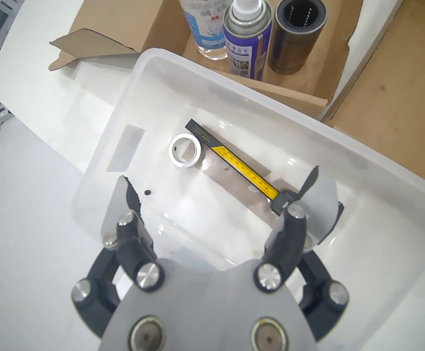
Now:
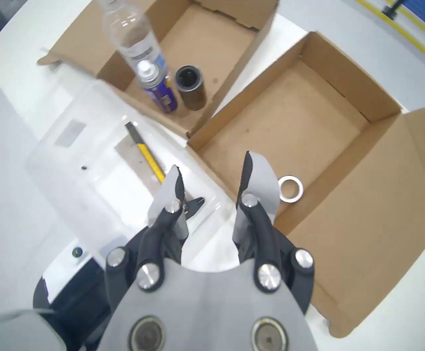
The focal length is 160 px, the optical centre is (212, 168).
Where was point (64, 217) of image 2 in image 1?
hidden
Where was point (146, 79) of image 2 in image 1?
[246, 21]
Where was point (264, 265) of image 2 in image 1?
on the gripper
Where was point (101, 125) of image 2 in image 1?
[158, 128]
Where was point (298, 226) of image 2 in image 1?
out of view
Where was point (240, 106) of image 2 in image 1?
[371, 52]
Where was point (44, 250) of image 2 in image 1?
hidden
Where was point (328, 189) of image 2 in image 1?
out of view
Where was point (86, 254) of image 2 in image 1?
hidden
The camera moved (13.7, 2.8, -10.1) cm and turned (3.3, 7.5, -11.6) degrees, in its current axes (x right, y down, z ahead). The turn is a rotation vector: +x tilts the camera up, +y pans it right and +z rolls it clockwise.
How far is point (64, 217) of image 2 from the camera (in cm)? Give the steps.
Match in image 1: hidden, so can't triangulate
Estimated depth ≈ 23.3 cm
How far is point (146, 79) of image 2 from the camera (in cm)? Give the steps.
Match in image 1: (246, 21)
Lens distortion: too large to triangulate
Estimated depth ≈ 23.9 cm
